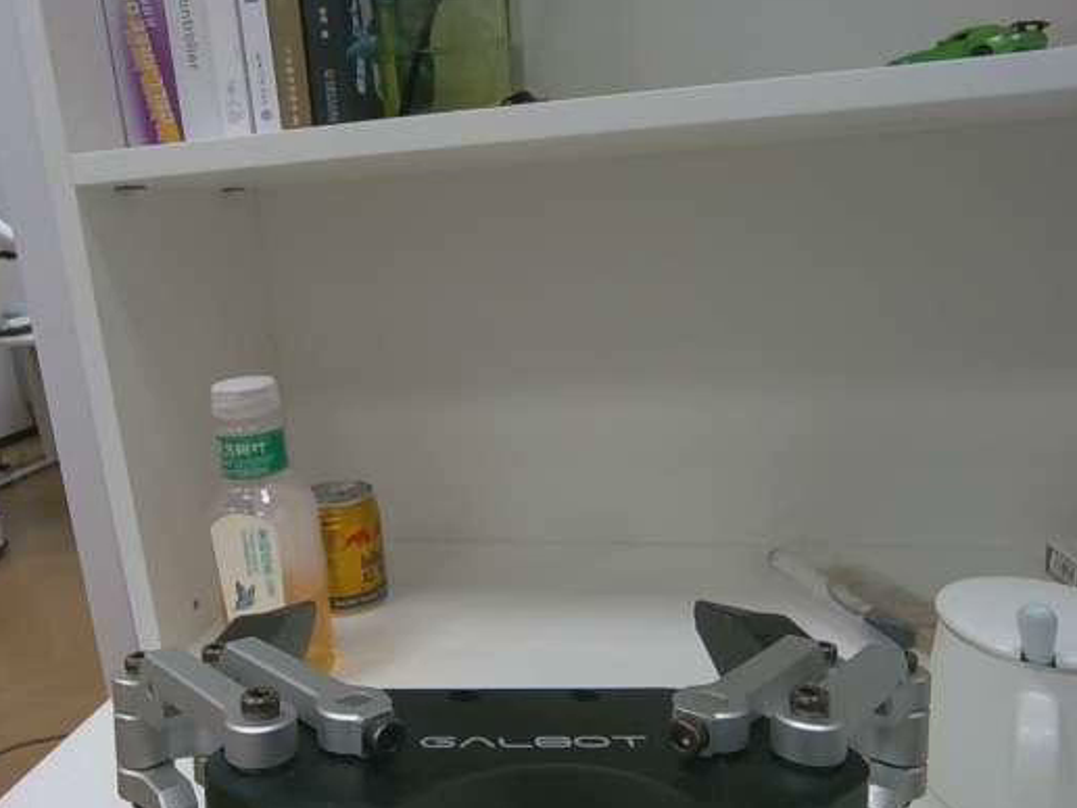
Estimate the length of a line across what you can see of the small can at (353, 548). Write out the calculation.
Physical size: about 9.6 cm
Opposite edges: (344, 481), (362, 605)
Apparent size = sqrt((362 - 344)^2 + (605 - 481)^2) = 125 px
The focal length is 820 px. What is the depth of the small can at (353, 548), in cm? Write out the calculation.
Distance = focal length * physical size / apparent size = 820 * 9.6 / 125 = 63.0 cm
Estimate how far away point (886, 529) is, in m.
0.668
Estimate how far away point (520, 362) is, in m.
0.699
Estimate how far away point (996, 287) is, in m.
0.605
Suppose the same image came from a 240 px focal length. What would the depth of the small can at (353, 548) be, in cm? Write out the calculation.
Distance = focal length * physical size / apparent size = 240 * 9.6 / 125 = 18.4 cm
